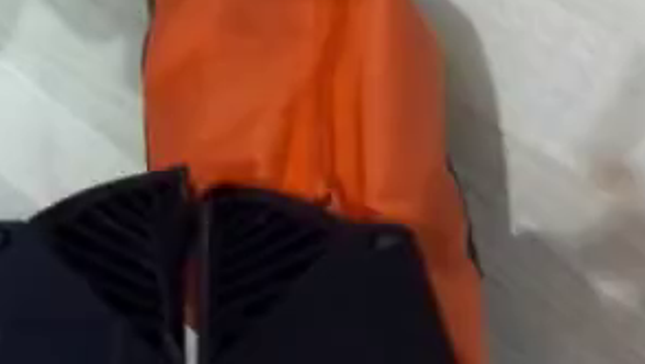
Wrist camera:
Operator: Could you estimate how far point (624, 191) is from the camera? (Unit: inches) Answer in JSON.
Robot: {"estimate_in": 11.1}
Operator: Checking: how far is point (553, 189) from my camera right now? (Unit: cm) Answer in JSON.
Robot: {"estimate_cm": 29.0}
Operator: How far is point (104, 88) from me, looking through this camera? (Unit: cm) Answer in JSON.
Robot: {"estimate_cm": 35.0}
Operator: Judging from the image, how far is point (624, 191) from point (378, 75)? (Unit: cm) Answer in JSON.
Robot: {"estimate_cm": 10.8}
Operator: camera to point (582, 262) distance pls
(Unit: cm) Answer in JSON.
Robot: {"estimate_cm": 28.6}
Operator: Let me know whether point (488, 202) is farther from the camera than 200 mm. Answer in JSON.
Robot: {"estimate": true}
